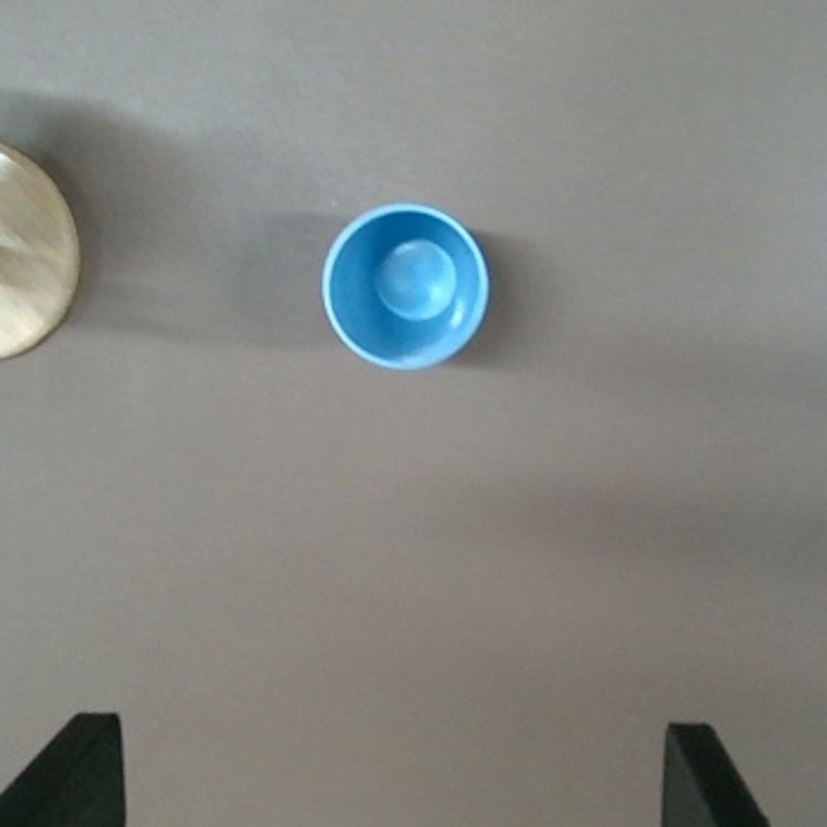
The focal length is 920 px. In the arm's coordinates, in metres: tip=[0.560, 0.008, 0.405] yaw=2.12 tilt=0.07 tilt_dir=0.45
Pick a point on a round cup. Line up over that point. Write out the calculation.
Round cup: at (406, 273)
Where the gripper would land: (441, 424)
Error right in the image ≈ -0.018 m
Error up in the image ≈ 0.092 m
Image right, in the arm's axes = (cos(yaw), sin(yaw)) = (cos(2.12), sin(2.12)) = (-0.522, 0.853)
Image up, in the arm's axes = (-sin(yaw), cos(yaw)) = (-0.853, -0.522)
Move = error right · image right + error up · image up = -0.018 · (-0.522, 0.853) + 0.092 · (-0.853, -0.522) = (-0.069, -0.063) m
New position = tip + move = (0.560, 0.008) + (-0.069, -0.063) = (0.491, -0.055) m
Length of the move = √((-0.069)² + (-0.063)²) = 0.093 m
Lined up before moving (within 0.02 m)? 0.093 ≥ 0.02, so no
